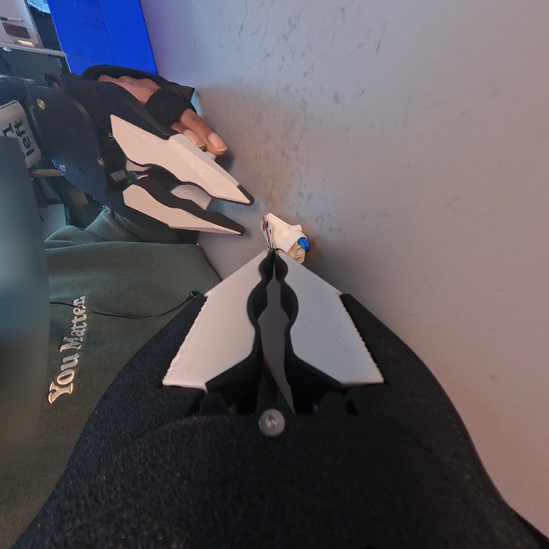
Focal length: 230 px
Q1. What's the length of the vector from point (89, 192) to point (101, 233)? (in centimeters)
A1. 22.5

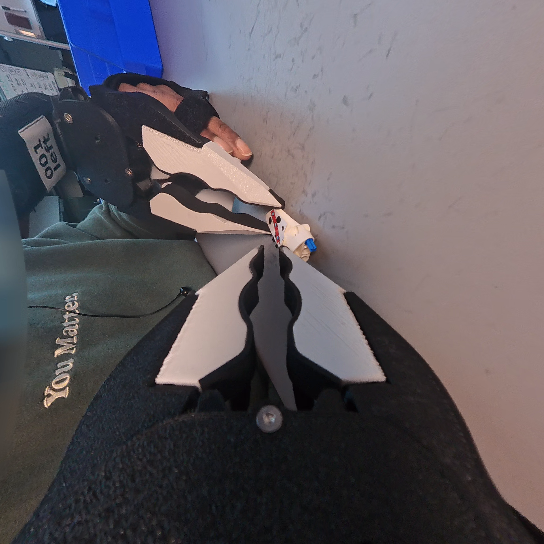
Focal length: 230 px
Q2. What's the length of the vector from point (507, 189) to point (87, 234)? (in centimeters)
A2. 46.9

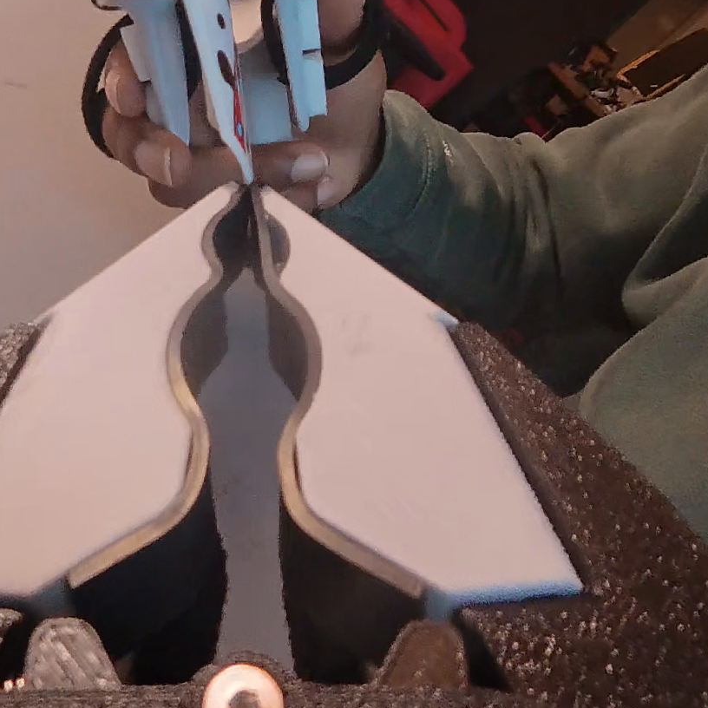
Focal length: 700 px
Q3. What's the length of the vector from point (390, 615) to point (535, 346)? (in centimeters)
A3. 41.1

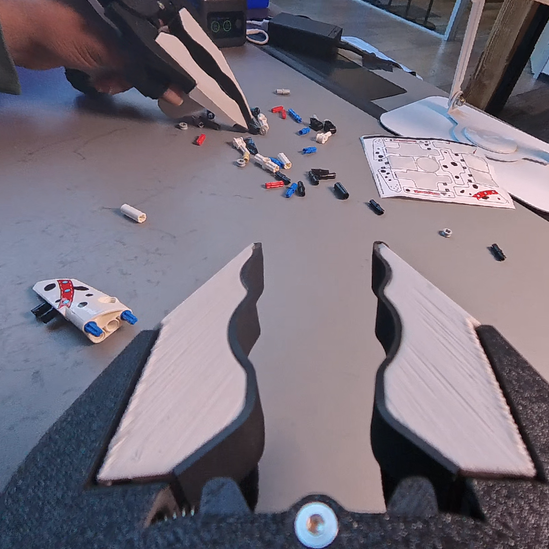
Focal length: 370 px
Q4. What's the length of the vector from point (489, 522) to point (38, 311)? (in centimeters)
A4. 22.2

